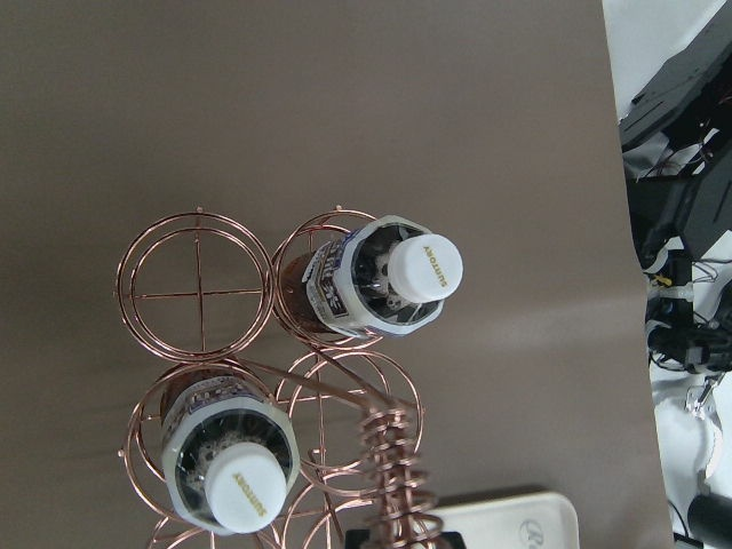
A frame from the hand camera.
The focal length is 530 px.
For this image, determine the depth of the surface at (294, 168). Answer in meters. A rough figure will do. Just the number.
0.53
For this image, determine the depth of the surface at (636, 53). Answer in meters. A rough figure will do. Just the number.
0.77
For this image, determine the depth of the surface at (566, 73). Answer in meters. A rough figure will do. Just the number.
0.62
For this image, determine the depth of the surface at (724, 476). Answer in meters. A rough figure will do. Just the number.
0.76
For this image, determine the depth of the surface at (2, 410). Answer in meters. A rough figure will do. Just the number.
0.45
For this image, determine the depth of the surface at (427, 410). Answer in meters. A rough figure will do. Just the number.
0.55
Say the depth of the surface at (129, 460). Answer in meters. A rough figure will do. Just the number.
0.47
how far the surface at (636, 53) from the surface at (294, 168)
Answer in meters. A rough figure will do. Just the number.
0.57
